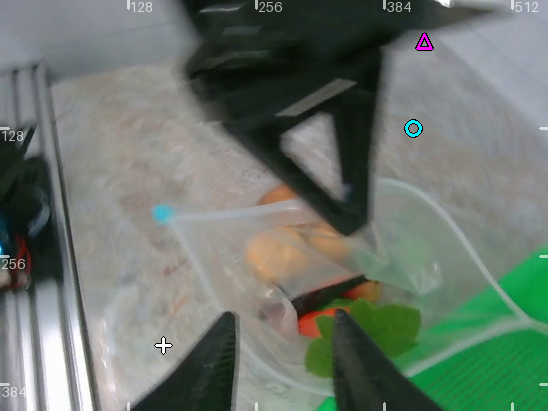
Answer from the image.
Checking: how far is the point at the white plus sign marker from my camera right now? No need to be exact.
35 cm, roughly.
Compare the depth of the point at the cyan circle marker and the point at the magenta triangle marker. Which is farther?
The point at the magenta triangle marker is farther.
